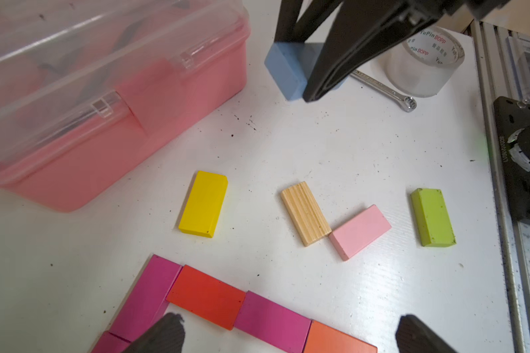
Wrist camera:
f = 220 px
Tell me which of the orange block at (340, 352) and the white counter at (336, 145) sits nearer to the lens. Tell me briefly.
Going with the orange block.
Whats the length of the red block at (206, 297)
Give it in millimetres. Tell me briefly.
59 millimetres or so.
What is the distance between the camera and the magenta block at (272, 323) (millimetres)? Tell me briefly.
Roughly 186 millimetres from the viewpoint.
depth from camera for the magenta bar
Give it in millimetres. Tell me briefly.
Around 183 millimetres.
